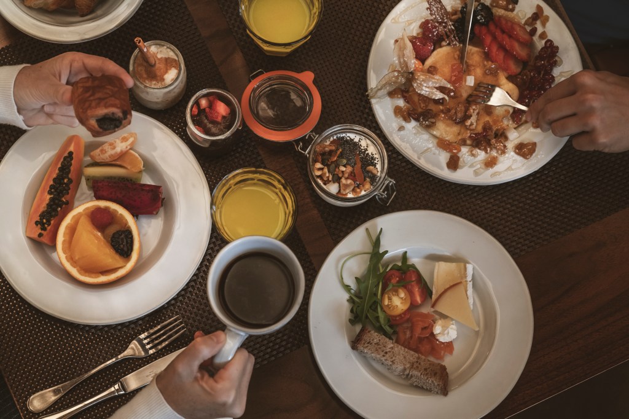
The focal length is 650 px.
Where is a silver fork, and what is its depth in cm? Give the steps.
Pixel: (132, 351)
Endpoints: (27, 407), (182, 323)
Apparent size = √((182 - 27)² + (407 - 323)²) = 176 px
Physical size ≈ 19.4 cm
Depth = focal length × physical size / apparent size = 650 × 19.4 / 176 = 71.6 cm
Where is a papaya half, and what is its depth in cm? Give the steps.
Pixel: (57, 191)
Endpoints: (38, 241), (77, 135)
Apparent size = √((77 - 38)² + (241 - 135)²) = 113 px
Physical size ≈ 12.2 cm
Depth = focal length × physical size / apparent size = 650 × 12.2 / 113 = 70.2 cm
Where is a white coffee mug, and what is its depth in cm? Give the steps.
Pixel: (214, 290)
Endpoints: (217, 367), (271, 238)
Apparent size = √((271 - 217)² + (367 - 238)²) = 140 px
Physical size ≈ 13.6 cm
Depth = focal length × physical size / apparent size = 650 × 13.6 / 140 = 63.1 cm
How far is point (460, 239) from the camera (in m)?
0.746
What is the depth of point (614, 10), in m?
0.885
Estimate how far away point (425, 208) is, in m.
0.766
